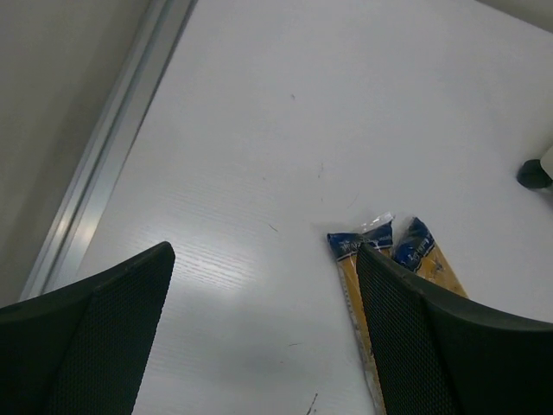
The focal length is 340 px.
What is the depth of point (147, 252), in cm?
12.9
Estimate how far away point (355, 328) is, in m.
0.366
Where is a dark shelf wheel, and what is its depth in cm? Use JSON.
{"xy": [532, 176], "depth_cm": 44.7}
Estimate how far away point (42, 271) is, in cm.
34.1
